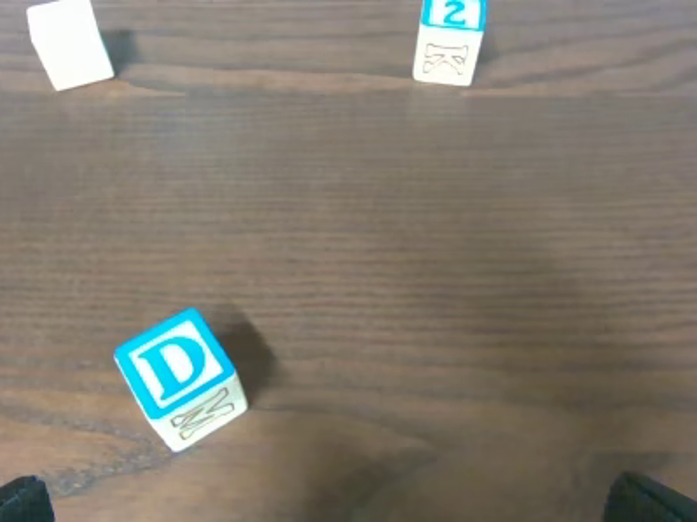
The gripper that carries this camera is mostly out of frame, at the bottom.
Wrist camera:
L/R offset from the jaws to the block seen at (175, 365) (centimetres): left by 4.5
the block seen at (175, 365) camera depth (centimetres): 17.7
